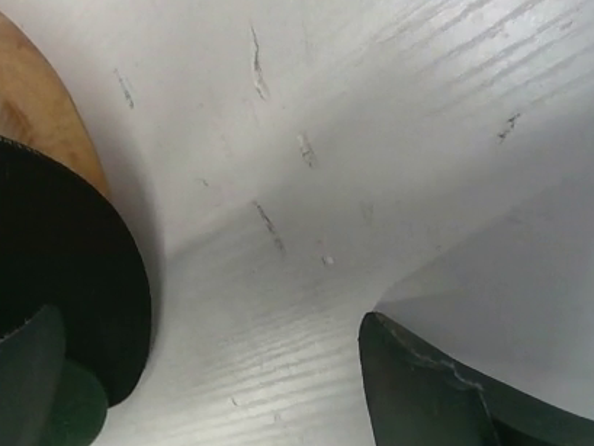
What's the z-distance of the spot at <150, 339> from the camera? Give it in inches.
Looks like 7 in.

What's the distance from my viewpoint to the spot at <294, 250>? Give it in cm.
It's about 15 cm away.

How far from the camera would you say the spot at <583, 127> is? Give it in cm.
The spot at <583, 127> sits about 12 cm away.

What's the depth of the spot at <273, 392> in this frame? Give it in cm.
I'd estimate 17 cm.

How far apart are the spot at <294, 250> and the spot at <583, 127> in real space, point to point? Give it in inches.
Estimated: 3 in.

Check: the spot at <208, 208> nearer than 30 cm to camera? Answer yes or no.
Yes.

